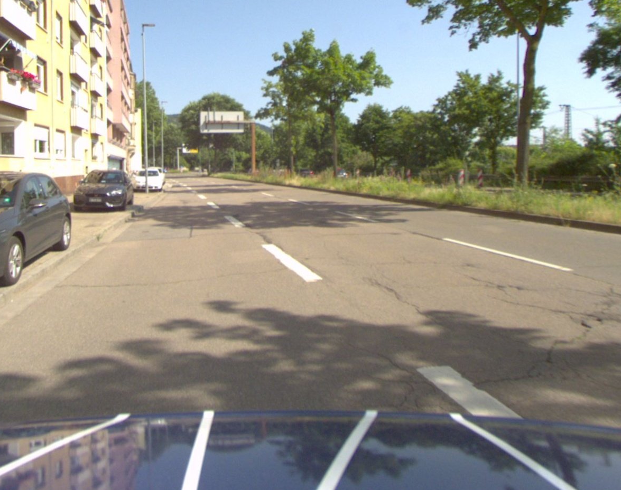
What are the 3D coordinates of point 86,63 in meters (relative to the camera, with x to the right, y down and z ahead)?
(-12.63, -10.15, 24.13)

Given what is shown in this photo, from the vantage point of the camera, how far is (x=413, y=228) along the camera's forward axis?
12277mm

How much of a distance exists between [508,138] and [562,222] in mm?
27737

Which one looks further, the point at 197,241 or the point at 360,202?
the point at 360,202

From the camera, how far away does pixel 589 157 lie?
1161 inches

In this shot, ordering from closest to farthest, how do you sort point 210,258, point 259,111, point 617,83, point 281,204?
point 210,258 → point 281,204 → point 617,83 → point 259,111

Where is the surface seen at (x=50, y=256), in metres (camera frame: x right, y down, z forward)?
(-4.84, 0.27, 8.27)

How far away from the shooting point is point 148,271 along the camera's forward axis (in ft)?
25.5

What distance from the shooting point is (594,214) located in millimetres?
11632

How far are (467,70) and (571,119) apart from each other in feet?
152

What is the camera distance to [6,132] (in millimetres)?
16000

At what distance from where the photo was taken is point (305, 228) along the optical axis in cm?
1244

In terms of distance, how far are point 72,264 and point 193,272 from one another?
243 cm

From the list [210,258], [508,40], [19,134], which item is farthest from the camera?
[19,134]

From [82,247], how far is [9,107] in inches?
337

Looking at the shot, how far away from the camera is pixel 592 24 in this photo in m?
23.2

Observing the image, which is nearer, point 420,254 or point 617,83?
point 420,254

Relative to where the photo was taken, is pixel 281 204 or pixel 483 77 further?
pixel 483 77

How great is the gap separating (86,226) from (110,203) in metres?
2.80

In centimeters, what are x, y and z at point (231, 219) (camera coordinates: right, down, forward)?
(-255, -79, 1484)

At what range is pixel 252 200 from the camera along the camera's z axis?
874 inches

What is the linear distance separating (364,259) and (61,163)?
1788 cm

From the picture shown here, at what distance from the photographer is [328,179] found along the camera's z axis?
29431 mm
